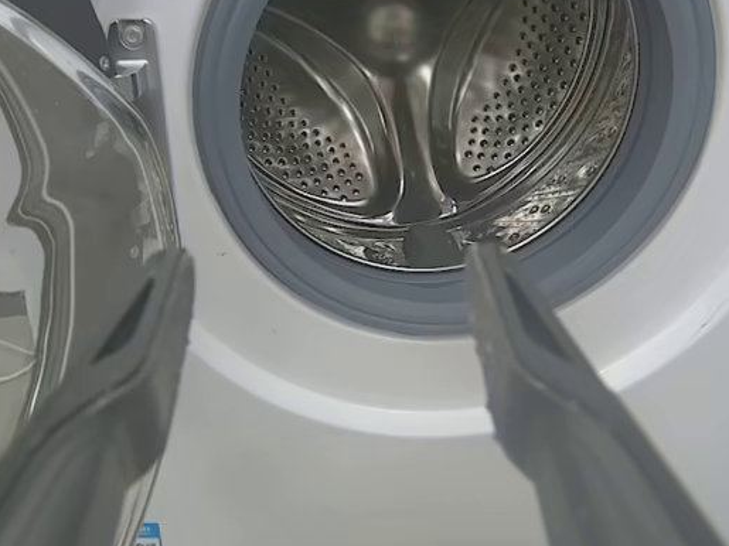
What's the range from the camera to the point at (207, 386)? 52.2 centimetres.
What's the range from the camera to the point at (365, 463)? 56.5 centimetres.
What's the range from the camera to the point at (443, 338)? 53.3 centimetres.
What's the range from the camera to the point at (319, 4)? 76.5 centimetres.
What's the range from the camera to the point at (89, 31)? 35.2 centimetres.
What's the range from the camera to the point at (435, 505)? 59.2 centimetres.
